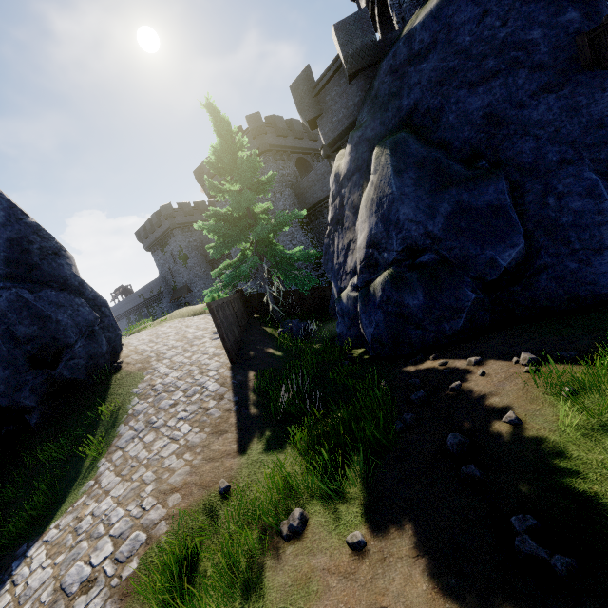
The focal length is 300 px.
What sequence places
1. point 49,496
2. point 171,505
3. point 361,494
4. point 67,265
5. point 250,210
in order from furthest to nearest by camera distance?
1. point 250,210
2. point 67,265
3. point 49,496
4. point 171,505
5. point 361,494

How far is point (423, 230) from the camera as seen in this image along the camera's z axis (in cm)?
795

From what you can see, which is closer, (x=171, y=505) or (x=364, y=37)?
(x=171, y=505)

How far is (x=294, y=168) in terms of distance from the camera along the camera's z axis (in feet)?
100

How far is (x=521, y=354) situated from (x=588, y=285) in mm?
3028

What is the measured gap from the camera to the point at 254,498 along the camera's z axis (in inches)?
181

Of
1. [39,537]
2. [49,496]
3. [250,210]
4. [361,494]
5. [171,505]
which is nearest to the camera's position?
[361,494]

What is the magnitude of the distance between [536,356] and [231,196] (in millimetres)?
11408

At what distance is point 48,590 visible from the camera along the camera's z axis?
409cm

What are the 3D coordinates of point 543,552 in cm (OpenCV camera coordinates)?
(203, 210, 257)

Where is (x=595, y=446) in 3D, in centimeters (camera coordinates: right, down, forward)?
(317, 155, 331)

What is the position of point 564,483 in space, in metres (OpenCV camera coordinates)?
(2.63, 1.80, 3.06)

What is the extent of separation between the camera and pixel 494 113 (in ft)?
26.6

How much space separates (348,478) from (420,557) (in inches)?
59.8

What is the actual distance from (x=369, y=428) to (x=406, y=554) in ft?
7.85

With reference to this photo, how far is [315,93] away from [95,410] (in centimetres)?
1536

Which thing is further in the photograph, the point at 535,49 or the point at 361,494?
the point at 535,49

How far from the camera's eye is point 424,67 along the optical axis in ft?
32.0

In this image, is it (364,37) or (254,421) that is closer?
(254,421)

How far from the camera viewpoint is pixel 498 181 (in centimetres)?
767

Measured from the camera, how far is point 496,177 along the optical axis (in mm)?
7723

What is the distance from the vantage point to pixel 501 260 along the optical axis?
7.07 metres

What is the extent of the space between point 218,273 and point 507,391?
13.4m
